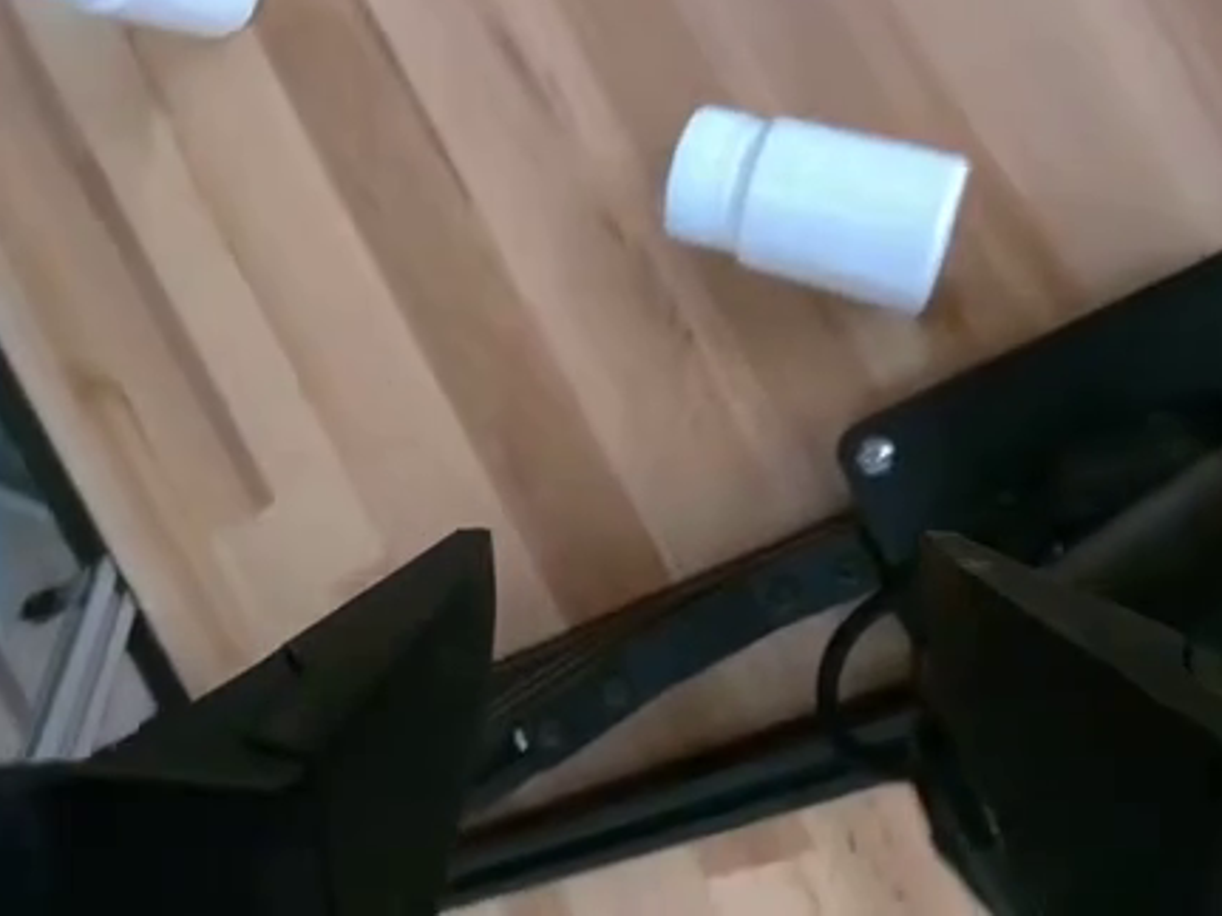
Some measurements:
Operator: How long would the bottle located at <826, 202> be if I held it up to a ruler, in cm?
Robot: 7.1
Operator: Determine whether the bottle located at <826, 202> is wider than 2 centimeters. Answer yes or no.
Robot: Yes.
